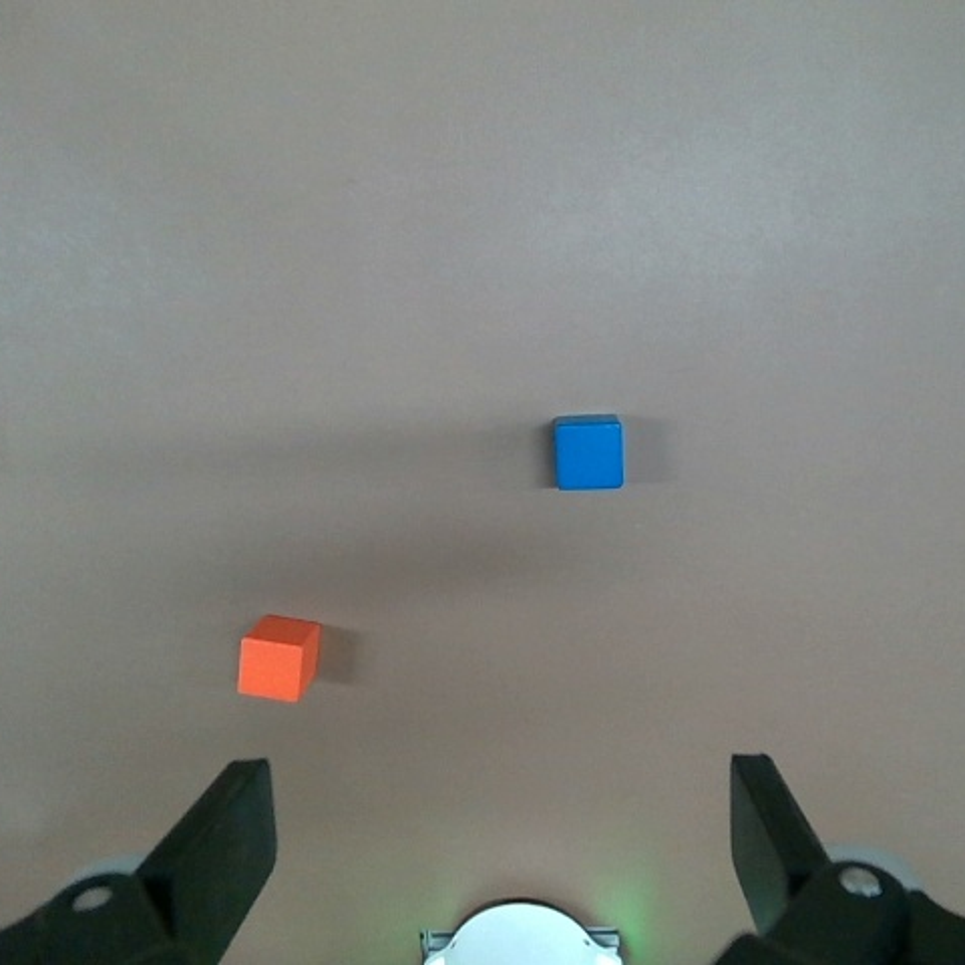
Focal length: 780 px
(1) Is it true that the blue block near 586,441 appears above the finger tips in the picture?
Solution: yes
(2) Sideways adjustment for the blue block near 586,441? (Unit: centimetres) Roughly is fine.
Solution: right by 4
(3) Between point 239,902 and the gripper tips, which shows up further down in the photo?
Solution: point 239,902
